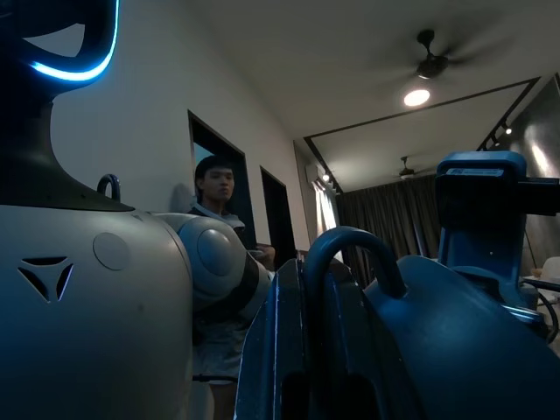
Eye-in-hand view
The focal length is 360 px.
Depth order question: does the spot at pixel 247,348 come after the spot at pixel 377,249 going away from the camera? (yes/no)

No.

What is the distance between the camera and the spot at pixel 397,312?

Approximately 0.102m.

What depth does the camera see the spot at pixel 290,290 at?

Approximately 0.083m.

